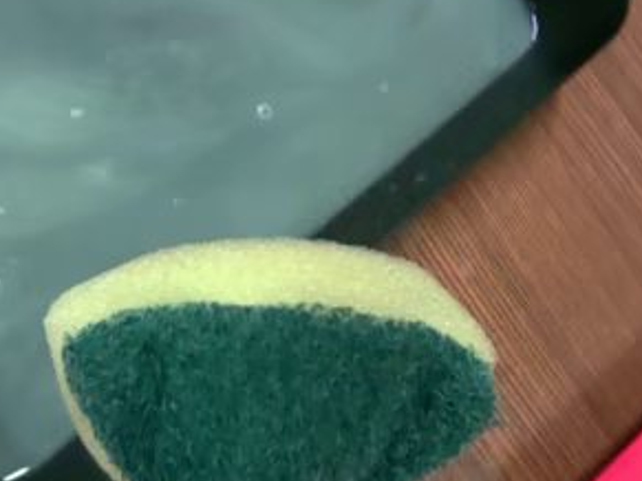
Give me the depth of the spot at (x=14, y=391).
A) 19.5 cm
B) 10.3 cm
A

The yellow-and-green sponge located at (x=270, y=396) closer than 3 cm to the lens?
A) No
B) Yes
A

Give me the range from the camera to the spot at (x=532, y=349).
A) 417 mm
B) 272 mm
B

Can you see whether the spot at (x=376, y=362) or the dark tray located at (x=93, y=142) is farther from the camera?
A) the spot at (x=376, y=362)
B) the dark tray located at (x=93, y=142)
B

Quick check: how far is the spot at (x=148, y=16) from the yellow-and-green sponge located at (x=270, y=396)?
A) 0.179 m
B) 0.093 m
A

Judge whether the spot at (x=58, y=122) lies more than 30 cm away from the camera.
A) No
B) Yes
A

